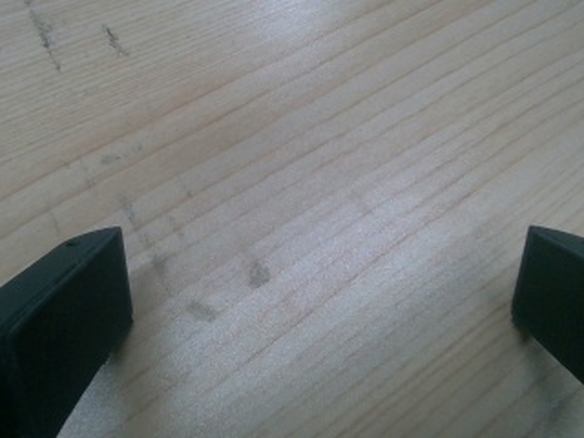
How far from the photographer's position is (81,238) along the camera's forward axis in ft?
0.259

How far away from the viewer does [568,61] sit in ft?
0.447

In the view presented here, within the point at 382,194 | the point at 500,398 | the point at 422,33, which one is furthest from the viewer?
the point at 422,33

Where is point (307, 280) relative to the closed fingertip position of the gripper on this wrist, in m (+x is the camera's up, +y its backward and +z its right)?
(-0.008, 0.013, -0.002)

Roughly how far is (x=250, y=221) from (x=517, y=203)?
0.243ft

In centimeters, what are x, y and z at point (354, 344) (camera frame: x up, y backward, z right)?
(-3.0, -9.4, 1.5)

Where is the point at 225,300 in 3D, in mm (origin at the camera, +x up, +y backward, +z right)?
(-20, -98, -17)

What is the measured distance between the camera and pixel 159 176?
0.113 m

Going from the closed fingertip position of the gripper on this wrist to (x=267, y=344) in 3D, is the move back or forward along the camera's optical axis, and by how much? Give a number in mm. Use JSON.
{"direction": "back", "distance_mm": 20}

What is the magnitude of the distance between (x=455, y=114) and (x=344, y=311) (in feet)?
0.239

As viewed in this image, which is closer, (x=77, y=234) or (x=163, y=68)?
(x=77, y=234)

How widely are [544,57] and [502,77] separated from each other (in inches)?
0.75

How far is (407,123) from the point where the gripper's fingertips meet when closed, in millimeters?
49

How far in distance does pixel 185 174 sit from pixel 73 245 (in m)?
0.044

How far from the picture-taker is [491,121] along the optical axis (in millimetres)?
124

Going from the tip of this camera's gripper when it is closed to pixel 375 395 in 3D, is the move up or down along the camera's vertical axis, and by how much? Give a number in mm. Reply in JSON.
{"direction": "down", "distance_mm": 32}

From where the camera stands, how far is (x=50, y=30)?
138 millimetres

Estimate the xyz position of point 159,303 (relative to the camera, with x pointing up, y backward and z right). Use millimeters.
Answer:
(-21, -98, -33)

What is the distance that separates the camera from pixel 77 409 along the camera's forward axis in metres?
0.086

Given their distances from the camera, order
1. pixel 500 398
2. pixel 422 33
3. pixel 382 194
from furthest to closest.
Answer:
pixel 422 33 > pixel 382 194 > pixel 500 398

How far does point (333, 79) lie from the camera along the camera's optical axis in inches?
5.15

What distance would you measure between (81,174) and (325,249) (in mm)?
74

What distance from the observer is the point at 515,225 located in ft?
0.356

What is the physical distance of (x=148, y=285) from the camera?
0.326ft

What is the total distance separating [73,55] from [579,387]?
6.86 inches

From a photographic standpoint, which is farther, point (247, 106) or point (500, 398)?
point (247, 106)
